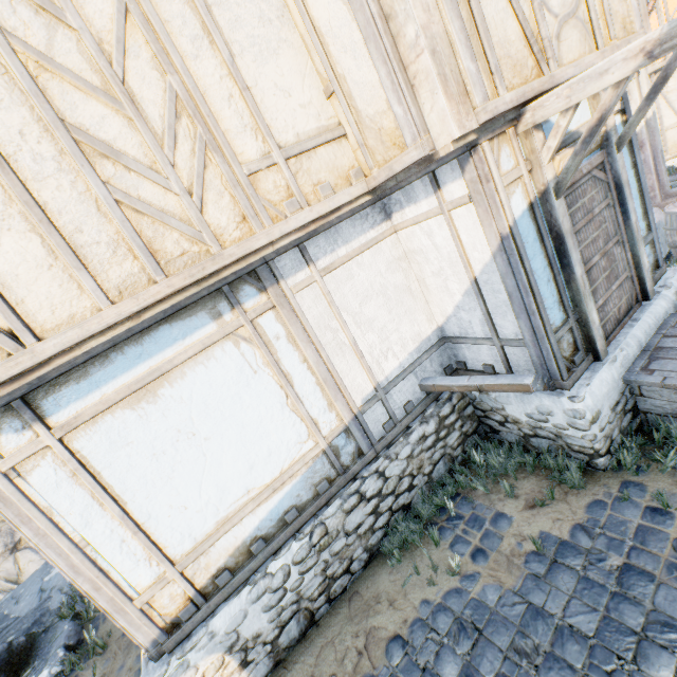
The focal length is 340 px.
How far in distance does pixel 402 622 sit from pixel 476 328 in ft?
11.4

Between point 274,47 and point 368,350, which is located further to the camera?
point 368,350

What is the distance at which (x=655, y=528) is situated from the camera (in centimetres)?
325

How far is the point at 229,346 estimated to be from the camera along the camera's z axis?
3.65m

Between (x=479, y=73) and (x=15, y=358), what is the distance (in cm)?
416

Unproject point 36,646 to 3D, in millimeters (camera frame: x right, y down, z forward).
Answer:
(-5113, 5220, 5730)

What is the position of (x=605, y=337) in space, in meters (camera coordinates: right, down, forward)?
(3.36, -0.01, 4.26)

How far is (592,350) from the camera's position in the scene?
4.08 m

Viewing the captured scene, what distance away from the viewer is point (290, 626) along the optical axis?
3.86 metres

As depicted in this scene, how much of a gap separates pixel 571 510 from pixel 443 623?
1.84 metres

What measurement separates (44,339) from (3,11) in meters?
2.25

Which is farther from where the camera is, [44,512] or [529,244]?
[529,244]

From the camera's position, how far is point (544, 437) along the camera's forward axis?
435 centimetres

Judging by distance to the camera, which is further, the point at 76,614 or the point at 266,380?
the point at 76,614

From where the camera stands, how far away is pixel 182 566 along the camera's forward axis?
3.47m

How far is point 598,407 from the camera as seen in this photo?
12.4 ft

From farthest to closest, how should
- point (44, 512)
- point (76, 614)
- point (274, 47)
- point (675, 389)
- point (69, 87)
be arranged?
point (76, 614) → point (675, 389) → point (274, 47) → point (44, 512) → point (69, 87)

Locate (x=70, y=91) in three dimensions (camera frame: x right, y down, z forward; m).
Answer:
(-1.97, -1.82, 2.49)

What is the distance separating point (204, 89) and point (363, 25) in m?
1.42

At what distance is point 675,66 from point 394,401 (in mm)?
4640

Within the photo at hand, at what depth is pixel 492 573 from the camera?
11.7 ft

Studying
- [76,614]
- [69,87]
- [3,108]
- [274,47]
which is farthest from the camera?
[76,614]

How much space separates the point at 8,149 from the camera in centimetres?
234
